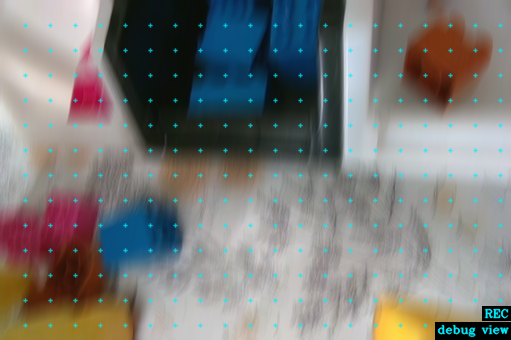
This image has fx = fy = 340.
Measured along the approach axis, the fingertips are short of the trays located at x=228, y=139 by 4.4 inches.
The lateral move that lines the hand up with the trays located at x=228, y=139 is 0.4 inches to the left.
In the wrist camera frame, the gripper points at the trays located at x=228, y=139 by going up.
